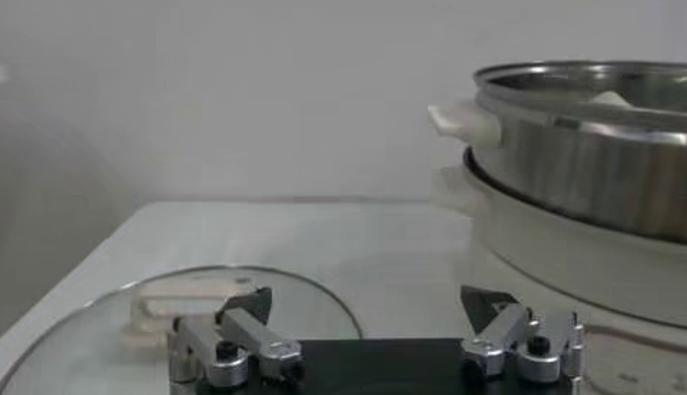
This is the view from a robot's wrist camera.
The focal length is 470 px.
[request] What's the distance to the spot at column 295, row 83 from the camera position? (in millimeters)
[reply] about 651 mm
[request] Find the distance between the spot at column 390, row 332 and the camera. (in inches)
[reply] about 16.8 in
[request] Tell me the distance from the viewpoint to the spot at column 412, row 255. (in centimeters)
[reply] about 55.4 cm
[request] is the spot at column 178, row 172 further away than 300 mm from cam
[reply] yes
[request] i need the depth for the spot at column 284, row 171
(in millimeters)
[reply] about 696 mm
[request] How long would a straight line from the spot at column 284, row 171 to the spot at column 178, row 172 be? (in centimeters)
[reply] about 15.9 cm
